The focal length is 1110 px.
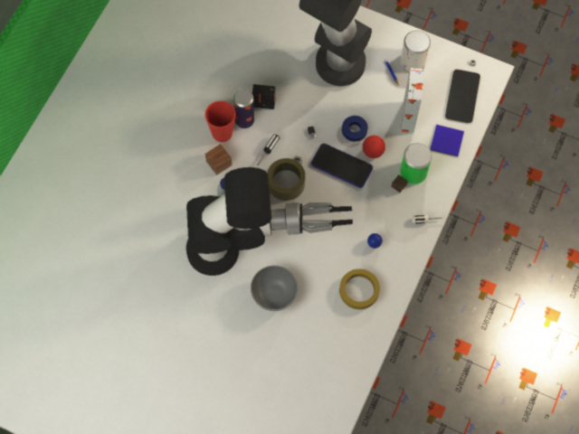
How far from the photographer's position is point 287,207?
2752 millimetres

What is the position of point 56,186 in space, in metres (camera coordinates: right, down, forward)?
(-0.626, -0.081, 2.991)

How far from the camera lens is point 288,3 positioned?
10.555ft

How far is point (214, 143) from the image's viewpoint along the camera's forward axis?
304.4 centimetres

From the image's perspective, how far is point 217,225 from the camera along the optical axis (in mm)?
2671

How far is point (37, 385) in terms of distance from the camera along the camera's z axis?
278.3cm

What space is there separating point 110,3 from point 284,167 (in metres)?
0.730

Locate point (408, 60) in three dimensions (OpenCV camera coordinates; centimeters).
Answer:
(32.9, -43.3, 307.7)

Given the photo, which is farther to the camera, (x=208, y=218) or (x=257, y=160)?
(x=257, y=160)

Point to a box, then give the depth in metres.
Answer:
(412, 99), 2.889 metres

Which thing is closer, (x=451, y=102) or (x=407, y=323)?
(x=451, y=102)

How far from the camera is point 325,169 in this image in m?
3.006

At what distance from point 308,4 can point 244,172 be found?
1.479 feet

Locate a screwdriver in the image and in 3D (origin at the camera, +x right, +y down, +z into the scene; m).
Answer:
(270, 146), at (-0.053, -0.192, 3.016)

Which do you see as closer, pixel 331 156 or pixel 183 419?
pixel 183 419

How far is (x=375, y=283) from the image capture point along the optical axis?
2866 millimetres

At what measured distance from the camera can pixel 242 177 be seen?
2583 millimetres

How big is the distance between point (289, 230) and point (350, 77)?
56.2 centimetres

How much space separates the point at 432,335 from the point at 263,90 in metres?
1.192
